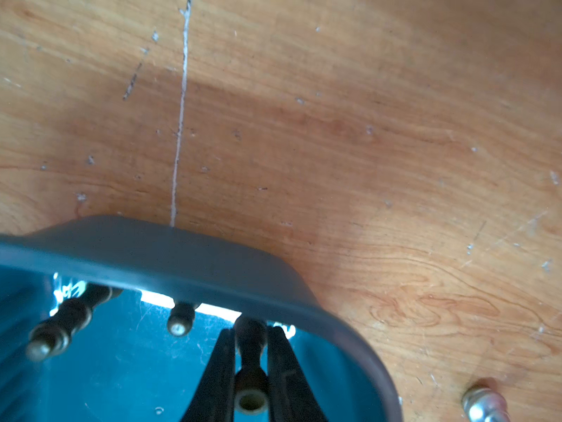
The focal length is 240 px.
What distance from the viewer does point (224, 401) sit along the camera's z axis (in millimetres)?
62

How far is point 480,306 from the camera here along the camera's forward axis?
0.531ft

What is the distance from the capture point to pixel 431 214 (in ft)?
0.46

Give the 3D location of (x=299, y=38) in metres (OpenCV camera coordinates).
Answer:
(0.008, -0.074, 0.108)

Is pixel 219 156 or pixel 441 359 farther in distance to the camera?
pixel 441 359

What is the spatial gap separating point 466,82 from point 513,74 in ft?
0.08

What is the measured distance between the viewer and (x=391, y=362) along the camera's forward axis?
0.16 metres

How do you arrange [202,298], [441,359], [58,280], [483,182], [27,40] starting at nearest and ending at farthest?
1. [202,298]
2. [27,40]
3. [58,280]
4. [483,182]
5. [441,359]

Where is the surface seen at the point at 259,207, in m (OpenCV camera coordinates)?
(-0.012, -0.002, 0.123)

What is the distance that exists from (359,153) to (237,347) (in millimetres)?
101

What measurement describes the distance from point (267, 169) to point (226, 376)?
0.08 metres

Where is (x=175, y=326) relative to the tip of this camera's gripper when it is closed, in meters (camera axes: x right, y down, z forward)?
(-0.035, -0.002, 0.003)

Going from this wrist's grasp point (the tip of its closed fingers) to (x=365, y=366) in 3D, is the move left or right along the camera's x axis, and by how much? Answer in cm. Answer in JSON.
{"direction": "right", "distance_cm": 3.5}

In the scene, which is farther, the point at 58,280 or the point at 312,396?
the point at 58,280

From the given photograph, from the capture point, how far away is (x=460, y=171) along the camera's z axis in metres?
0.14

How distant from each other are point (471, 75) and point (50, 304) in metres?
0.24

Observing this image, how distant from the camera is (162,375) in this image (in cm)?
13.6

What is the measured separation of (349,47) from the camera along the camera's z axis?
11.3 centimetres

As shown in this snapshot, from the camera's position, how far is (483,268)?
0.15 m

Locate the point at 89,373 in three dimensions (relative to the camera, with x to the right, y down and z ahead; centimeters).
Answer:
(-11.3, 8.9, 12.8)

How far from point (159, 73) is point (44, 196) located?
8.2cm

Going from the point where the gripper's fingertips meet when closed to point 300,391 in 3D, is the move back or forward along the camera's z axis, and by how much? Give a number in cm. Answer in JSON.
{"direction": "back", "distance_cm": 3.0}

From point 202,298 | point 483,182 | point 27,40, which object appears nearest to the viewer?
point 202,298

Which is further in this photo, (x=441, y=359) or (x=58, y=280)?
(x=441, y=359)

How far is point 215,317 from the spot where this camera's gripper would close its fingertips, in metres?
0.04

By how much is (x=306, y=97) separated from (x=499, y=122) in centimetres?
10.1

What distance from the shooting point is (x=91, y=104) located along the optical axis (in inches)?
3.88
